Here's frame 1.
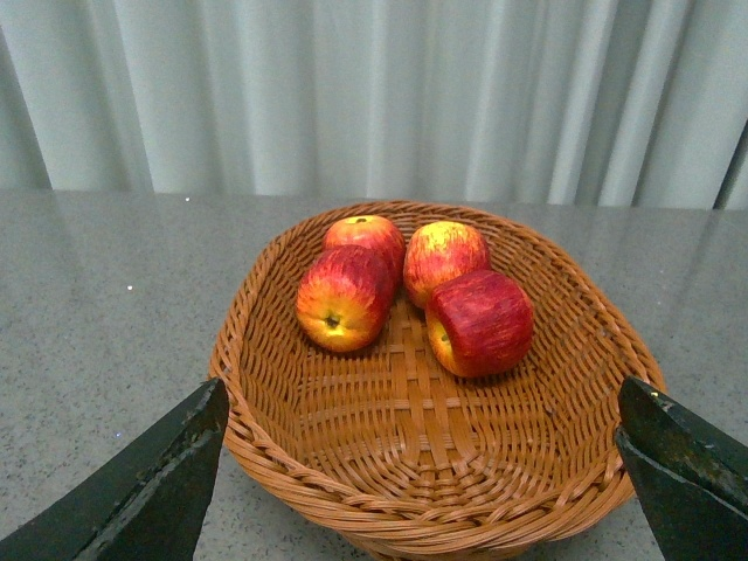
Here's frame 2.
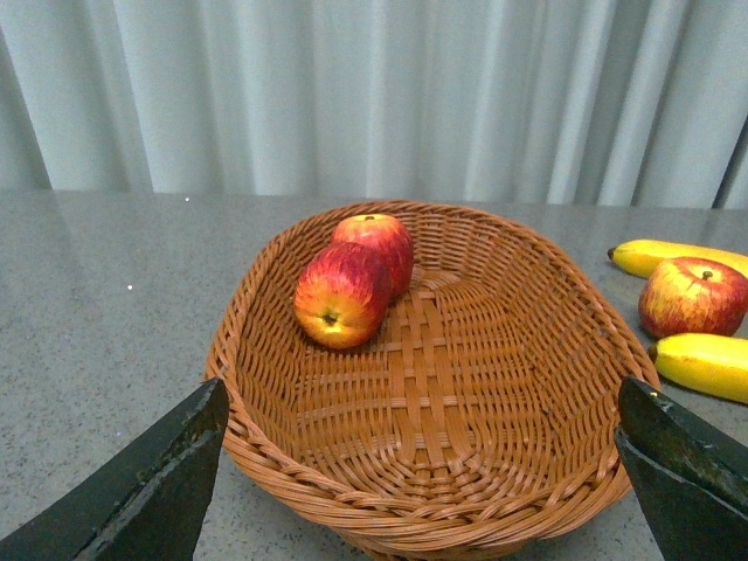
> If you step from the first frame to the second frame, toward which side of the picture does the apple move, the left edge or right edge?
Left edge.
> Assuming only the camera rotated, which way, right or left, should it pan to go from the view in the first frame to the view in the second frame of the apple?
Right.
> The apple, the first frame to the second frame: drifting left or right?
Left.
